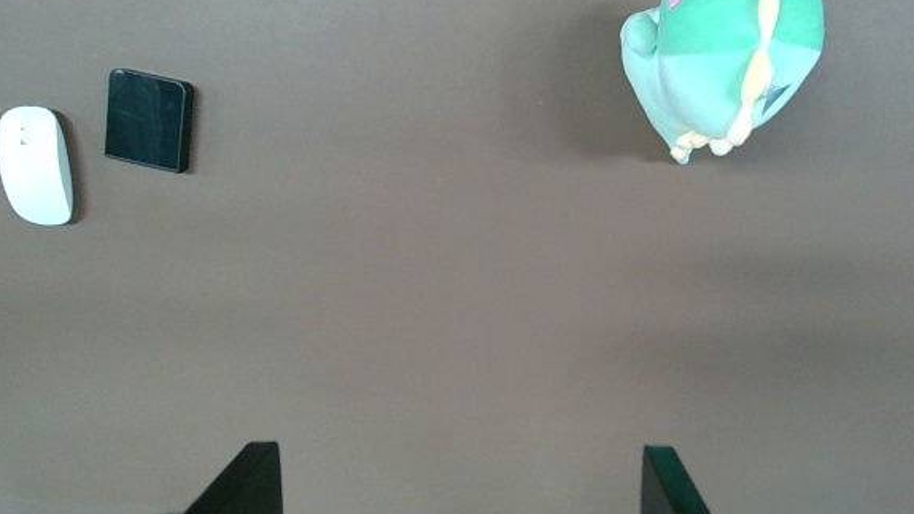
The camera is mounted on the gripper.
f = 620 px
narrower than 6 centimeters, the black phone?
No
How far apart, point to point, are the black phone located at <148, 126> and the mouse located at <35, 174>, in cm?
12.2 centimeters
